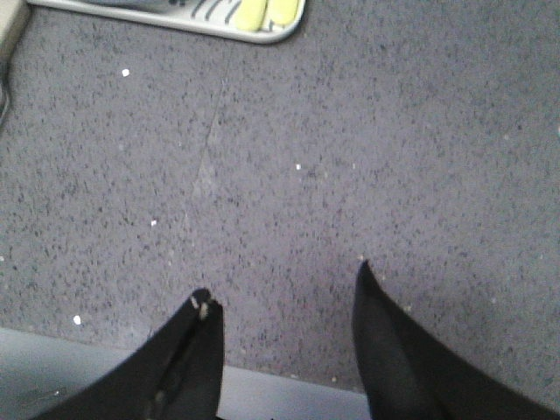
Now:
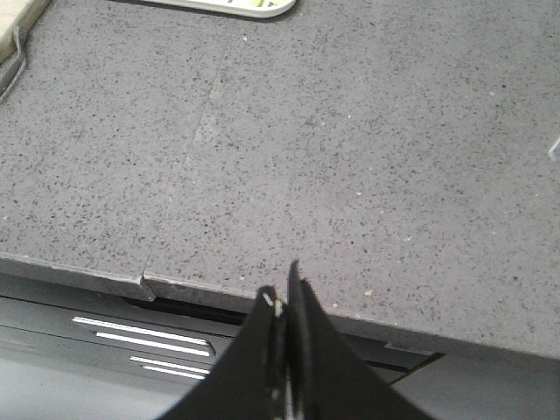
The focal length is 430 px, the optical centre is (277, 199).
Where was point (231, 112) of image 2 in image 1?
[230, 161]
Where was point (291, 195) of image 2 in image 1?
[293, 259]
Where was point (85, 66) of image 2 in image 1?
[73, 104]
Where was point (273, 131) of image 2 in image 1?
[274, 184]
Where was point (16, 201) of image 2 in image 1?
[15, 268]
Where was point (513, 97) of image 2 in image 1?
[529, 141]
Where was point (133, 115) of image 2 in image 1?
[128, 165]
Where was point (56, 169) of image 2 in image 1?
[52, 230]
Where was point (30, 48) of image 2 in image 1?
[12, 82]
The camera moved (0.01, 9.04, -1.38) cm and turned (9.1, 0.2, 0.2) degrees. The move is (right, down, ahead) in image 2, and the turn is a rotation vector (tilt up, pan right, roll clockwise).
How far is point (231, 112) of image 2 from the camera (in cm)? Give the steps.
In image 1: (230, 161)
Lens distortion: small
Corrected for the turn = (230, 161) rotated by (-9.1, -0.2, -0.2) degrees = (229, 230)
Shift in y = 230 - 112 = 118 px
Pixels from centre = 230 - 199 = 31 px
Depth = (focal length * move down - pixels from centre * move ahead) / shift = (430 * 9.04 - 31 * (-1.38)) / 118 = (3887.2 - (-42.78)) / 118 = 3929.98 / 118 = 33.3 cm
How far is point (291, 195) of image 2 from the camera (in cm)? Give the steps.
In image 1: (293, 259)
Lens distortion: small
Corrected for the turn = (293, 259) rotated by (-9.1, -0.2, -0.2) degrees = (292, 331)
Shift in y = 331 - 195 = 136 px
Pixels from centre = 331 - 199 = 132 px
Depth = (focal length * move down - pixels from centre * move ahead) / shift = (430 * 9.04 - 132 * (-1.38)) / 136 = (3887.2 - (-182.16)) / 136 = 4069.36 / 136 = 29.9 cm
